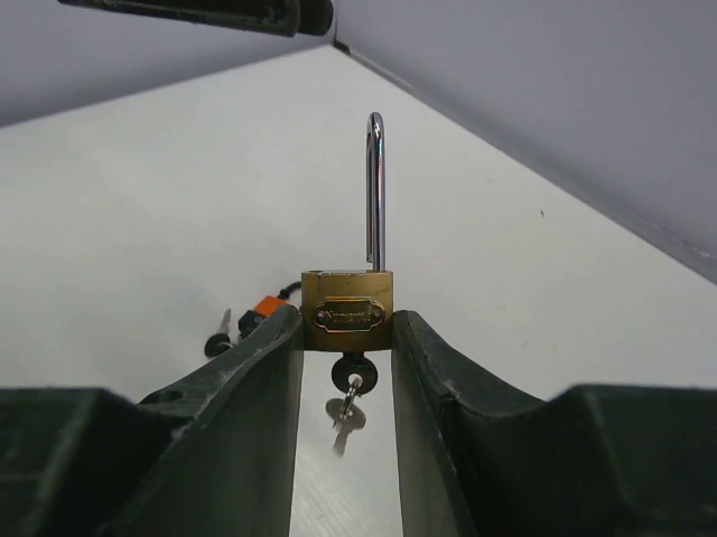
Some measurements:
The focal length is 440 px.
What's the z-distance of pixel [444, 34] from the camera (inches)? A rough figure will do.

27

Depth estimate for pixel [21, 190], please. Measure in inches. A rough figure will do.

19

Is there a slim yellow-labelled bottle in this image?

No.

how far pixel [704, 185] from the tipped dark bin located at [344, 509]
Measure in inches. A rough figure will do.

Tipped dark bin not found.

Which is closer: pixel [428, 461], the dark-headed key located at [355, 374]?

pixel [428, 461]

